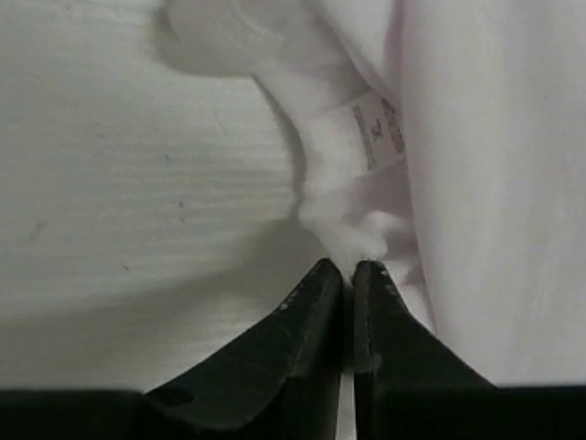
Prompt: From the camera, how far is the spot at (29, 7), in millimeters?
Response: around 130 millimeters

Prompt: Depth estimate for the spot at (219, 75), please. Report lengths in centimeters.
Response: around 14.8 centimeters

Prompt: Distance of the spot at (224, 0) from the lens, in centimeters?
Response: around 13.7 centimeters

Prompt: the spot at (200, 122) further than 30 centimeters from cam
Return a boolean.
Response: false

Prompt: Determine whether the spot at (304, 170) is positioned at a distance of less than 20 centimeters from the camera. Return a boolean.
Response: true

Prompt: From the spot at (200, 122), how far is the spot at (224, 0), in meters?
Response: around 0.027 meters

